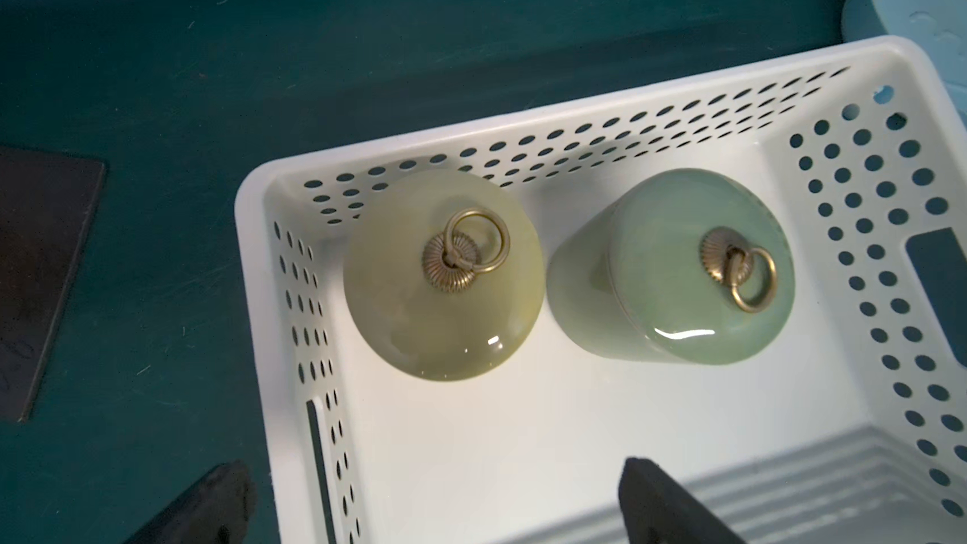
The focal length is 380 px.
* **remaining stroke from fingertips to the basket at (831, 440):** 9.4 centimeters
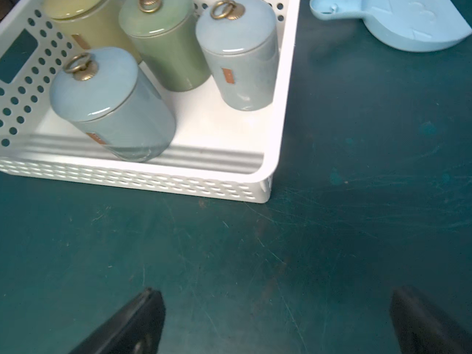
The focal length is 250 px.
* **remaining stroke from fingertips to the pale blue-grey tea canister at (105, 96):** 15.6 centimeters
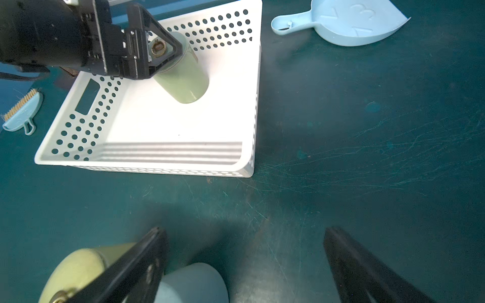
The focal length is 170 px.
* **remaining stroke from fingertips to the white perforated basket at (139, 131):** 24.8 centimeters
